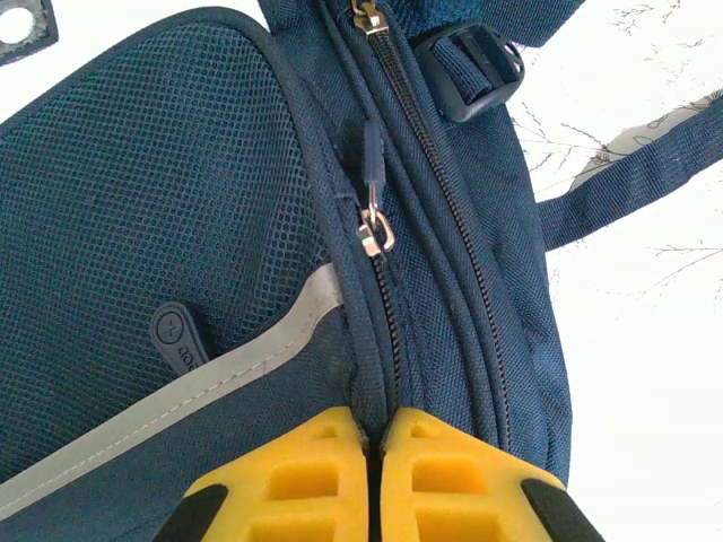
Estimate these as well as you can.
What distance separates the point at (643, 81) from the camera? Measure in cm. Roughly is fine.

21 centimetres

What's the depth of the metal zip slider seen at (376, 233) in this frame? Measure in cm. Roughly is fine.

9 centimetres

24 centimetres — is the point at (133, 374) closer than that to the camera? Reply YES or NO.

YES

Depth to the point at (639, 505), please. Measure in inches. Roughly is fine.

8 inches

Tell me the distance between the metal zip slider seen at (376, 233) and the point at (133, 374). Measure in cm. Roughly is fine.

8 centimetres

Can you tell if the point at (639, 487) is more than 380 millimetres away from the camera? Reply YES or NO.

NO

